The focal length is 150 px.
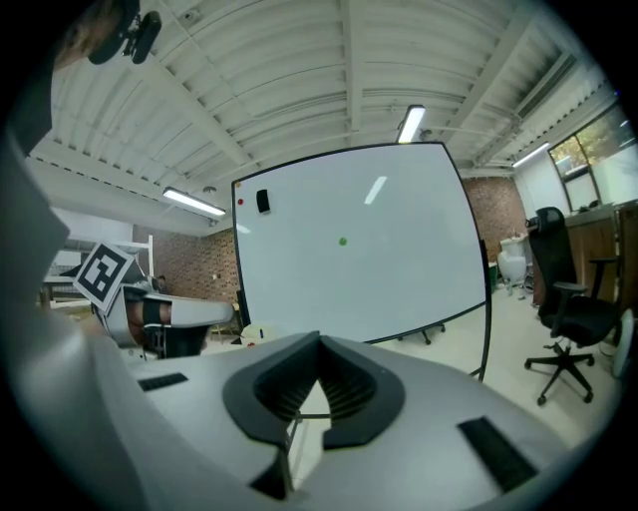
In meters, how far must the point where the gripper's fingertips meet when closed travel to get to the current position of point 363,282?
0.54

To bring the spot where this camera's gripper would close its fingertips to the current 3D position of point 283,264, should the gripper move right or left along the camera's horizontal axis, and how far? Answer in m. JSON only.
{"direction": "left", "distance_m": 0.143}

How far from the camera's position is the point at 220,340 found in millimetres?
2619

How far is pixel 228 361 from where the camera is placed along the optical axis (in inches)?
2.11

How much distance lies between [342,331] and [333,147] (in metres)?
2.52

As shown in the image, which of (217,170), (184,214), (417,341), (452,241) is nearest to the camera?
(452,241)

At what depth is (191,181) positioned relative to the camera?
6.337 feet

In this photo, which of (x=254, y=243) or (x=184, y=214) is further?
(x=184, y=214)

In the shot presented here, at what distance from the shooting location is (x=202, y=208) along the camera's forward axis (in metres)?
2.16

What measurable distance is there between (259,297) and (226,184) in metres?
2.55

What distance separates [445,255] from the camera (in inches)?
22.44

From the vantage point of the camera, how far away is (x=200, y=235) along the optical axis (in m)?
3.22

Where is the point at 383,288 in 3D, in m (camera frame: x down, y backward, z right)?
(0.146, -0.595, 0.274)

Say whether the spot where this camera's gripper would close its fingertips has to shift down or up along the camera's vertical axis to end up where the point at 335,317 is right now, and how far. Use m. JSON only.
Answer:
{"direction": "down", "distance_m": 0.217}

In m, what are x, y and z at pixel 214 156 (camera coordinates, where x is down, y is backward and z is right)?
(-1.375, -1.654, -1.444)

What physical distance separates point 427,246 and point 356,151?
56.3 centimetres

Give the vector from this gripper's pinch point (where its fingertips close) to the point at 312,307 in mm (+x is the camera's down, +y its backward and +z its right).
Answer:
(176, -517, -16)

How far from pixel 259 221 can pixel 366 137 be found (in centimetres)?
219.8

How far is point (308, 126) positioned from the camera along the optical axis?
1.63m

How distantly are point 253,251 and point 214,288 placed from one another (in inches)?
134.42

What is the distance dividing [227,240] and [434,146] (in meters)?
3.77

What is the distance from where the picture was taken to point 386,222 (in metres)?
0.61

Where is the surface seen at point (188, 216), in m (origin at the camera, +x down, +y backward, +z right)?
(-0.834, -2.662, -2.819)

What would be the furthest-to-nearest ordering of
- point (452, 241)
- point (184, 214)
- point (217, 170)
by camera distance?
point (184, 214) → point (217, 170) → point (452, 241)

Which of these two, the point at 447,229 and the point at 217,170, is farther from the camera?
the point at 217,170

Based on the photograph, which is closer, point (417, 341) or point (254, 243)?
point (254, 243)

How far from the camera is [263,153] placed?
191.8cm
